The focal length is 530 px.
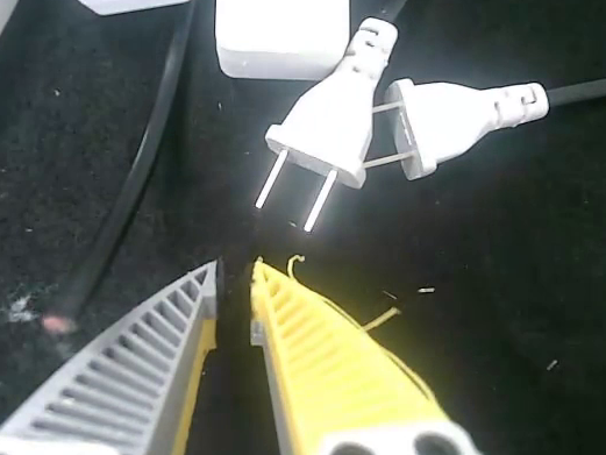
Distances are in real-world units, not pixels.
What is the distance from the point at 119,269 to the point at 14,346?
0.032 metres

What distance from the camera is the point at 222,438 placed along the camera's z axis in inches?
5.26

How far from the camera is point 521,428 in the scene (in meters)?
0.141

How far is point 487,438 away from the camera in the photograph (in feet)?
0.460

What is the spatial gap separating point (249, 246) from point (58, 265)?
4.7 cm

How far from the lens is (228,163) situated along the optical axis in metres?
0.134

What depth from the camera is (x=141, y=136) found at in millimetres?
132

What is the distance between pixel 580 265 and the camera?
0.144 metres

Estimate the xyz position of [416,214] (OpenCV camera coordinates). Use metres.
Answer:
(0.030, -0.003, 0.140)

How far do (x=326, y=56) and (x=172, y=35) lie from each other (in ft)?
0.140

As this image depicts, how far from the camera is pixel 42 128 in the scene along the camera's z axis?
0.128 m

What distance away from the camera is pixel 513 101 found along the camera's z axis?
0.137 m

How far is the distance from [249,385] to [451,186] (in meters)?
0.073

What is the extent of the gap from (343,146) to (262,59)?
0.090ft

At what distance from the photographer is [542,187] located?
14.3cm

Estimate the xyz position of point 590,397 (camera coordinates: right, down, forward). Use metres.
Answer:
(0.074, 0.043, 0.143)

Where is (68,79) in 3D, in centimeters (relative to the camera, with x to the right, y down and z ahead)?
(-5.9, -3.7, 12.9)

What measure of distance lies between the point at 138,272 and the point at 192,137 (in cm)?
3.7
